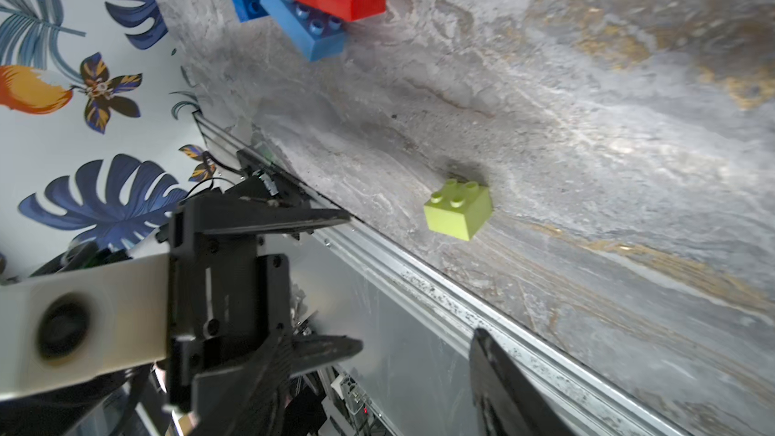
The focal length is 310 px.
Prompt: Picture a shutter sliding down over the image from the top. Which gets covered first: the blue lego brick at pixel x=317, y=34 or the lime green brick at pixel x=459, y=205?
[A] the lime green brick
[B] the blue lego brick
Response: [B]

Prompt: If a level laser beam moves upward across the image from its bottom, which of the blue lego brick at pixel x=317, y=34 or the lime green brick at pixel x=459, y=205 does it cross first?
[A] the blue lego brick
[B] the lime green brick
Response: [B]

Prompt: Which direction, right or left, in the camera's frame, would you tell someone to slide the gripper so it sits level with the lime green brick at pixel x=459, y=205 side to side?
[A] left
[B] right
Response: [B]

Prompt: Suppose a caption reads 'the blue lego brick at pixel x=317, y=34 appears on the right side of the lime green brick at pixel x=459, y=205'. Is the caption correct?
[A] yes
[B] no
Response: [B]

